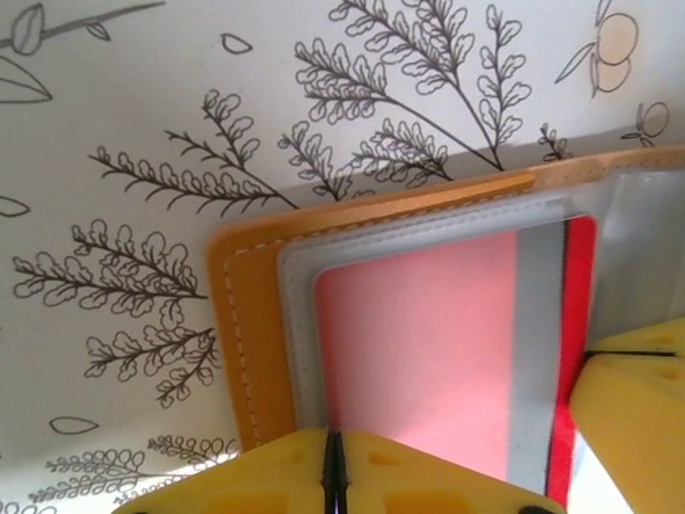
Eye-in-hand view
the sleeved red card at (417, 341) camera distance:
95 millimetres
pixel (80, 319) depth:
78 millimetres
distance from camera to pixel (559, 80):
94 millimetres
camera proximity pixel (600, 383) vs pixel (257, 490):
pixel (257, 490)
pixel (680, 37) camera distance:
101 millimetres
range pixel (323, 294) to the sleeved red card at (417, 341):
20 millimetres
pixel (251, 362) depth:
88 millimetres
